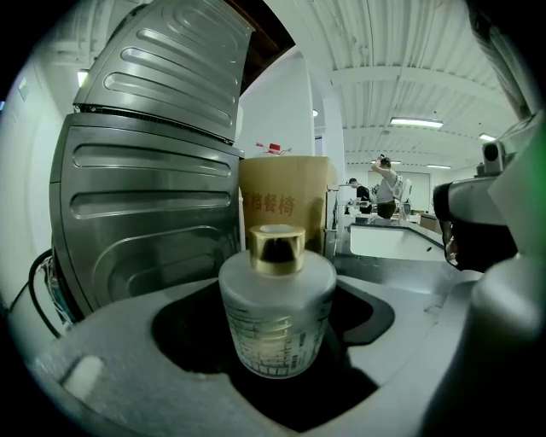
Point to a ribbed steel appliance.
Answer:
(144, 188)

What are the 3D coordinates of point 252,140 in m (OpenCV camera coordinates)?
(-0.209, -0.714, 1.083)

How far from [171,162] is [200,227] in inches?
6.13

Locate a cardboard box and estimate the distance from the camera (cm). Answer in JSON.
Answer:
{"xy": [286, 201], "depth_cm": 49.4}

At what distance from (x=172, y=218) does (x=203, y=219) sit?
0.073 metres

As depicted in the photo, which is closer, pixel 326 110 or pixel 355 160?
pixel 326 110

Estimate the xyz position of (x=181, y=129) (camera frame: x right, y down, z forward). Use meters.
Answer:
(-0.198, -0.186, 0.205)

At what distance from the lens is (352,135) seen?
2.417 metres

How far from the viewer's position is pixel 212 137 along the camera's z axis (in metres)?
0.275

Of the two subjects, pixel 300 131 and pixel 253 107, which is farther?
pixel 253 107

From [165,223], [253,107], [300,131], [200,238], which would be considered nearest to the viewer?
[165,223]

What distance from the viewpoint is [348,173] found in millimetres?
4896

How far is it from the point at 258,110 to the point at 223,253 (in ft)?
4.246

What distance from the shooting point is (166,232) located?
21.1 cm

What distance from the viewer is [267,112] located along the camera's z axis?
38.22 inches

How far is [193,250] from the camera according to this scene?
0.264m

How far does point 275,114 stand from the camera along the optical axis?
3.090 ft

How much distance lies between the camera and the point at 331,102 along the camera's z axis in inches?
51.13

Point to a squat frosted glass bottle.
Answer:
(277, 321)

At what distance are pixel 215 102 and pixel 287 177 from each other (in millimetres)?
337
